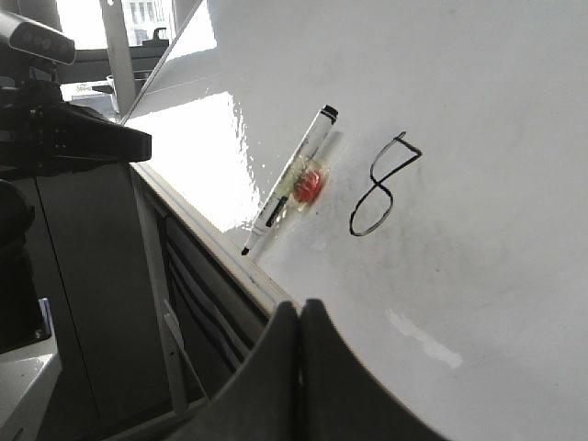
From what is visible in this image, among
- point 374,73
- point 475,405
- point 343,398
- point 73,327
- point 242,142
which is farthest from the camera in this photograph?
point 73,327

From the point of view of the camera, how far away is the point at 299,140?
1.383ft

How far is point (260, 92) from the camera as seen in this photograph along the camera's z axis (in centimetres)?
52.8

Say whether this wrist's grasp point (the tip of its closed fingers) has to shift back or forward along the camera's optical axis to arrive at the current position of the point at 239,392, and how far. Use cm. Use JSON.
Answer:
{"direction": "back", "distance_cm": 4.4}

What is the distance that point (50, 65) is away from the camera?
0.38 metres

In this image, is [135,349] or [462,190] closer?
[462,190]

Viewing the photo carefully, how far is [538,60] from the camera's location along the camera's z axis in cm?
27.2

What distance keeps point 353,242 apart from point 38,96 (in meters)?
0.26

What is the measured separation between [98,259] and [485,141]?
0.97 meters

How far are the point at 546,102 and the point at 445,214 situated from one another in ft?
0.27

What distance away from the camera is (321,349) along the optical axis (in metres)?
0.09

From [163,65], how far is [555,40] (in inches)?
30.85

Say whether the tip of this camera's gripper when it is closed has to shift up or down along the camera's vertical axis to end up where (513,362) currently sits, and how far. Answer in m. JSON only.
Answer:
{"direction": "down", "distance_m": 0.040}

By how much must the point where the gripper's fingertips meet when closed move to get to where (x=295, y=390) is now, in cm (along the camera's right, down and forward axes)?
(-0.1, 0.1, -3.4)

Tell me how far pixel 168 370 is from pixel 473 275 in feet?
3.54

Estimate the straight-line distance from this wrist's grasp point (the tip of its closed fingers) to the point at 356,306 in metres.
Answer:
0.18

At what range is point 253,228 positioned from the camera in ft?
1.35

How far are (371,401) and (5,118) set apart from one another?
0.39 m

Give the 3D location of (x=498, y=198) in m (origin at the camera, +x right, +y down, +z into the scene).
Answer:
(0.111, -0.007, 0.250)

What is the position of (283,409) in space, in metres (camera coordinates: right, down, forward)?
(-0.002, 0.030, 0.068)

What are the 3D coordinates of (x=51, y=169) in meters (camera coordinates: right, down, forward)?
(-0.208, -0.035, 0.383)

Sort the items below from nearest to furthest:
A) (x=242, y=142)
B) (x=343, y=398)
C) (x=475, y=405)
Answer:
(x=343, y=398)
(x=475, y=405)
(x=242, y=142)

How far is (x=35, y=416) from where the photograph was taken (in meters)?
0.45

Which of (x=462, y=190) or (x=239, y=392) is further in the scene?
(x=462, y=190)

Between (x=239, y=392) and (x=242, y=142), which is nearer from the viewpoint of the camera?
(x=239, y=392)

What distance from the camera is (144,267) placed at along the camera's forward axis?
1.10 metres

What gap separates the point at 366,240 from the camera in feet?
1.01
